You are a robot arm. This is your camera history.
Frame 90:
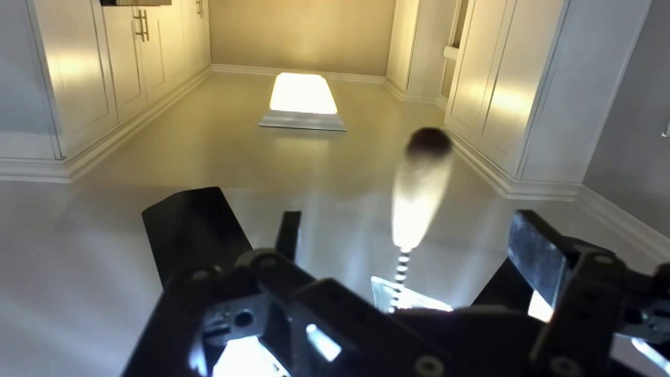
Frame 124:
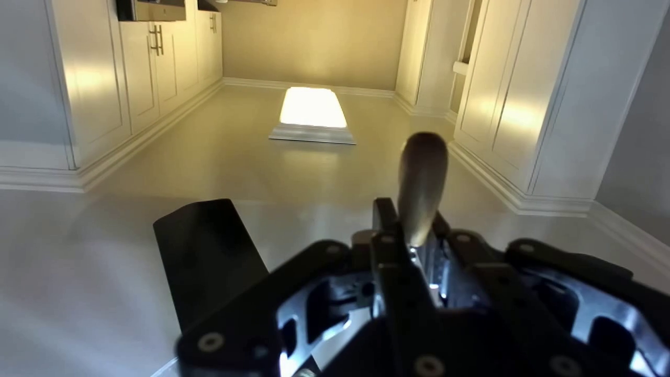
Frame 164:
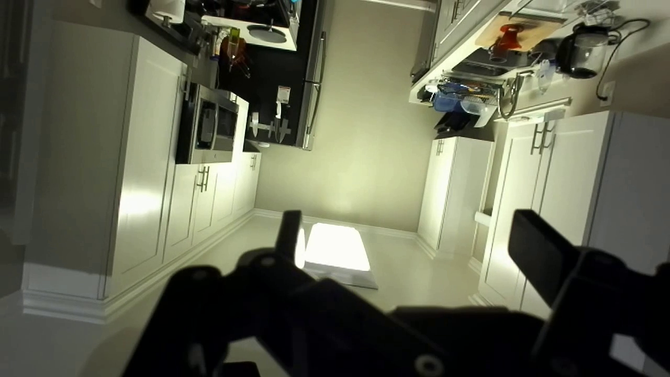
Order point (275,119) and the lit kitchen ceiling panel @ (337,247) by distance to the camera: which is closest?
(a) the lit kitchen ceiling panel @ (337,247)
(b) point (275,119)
a
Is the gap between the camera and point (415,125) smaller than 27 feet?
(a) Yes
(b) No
a
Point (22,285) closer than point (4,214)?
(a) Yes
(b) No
b
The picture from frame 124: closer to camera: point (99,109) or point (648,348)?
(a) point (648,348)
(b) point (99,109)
a
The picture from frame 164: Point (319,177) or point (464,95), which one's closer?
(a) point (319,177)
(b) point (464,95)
b
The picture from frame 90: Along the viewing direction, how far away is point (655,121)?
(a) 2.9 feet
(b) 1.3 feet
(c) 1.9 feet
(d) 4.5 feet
d
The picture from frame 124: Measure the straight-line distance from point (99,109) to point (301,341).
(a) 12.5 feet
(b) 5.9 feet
b
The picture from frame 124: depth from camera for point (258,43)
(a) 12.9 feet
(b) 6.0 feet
a
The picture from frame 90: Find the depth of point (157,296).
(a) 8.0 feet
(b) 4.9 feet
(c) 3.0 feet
c
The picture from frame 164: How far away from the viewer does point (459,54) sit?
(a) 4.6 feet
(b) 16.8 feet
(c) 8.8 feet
c
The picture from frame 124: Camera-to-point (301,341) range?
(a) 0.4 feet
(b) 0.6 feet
a
